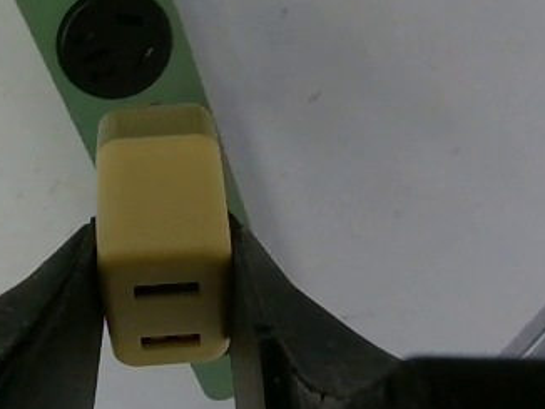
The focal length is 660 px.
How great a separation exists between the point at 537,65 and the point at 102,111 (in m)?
0.208

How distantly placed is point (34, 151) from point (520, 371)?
0.228 m

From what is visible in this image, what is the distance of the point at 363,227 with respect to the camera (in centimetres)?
32.8

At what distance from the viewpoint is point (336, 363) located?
0.076 meters

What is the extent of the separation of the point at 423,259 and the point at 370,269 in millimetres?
31

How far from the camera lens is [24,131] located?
0.232 meters

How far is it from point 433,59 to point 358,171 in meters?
0.059

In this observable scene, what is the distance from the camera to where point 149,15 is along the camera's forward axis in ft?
0.642

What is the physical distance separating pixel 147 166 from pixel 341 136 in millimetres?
169

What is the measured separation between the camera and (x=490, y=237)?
1.207 feet

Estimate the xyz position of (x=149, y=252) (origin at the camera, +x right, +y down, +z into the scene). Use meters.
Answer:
(-0.023, 0.009, 0.122)

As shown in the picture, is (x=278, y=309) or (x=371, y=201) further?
(x=371, y=201)

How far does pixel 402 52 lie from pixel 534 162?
111mm

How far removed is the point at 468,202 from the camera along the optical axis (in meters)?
0.346

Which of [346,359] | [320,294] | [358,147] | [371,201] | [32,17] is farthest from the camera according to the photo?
[320,294]

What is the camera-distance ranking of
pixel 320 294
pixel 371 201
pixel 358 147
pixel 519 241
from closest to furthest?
pixel 358 147, pixel 371 201, pixel 320 294, pixel 519 241

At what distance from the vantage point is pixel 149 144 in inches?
5.43

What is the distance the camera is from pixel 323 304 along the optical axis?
345 mm

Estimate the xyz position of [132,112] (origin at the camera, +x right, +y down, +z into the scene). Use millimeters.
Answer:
(-32, -21, 146)

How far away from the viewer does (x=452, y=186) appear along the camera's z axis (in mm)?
335

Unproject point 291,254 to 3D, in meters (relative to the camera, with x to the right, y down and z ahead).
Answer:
(0.008, 0.023, 0.319)

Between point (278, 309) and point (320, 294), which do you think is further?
point (320, 294)

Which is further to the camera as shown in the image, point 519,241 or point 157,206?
point 519,241
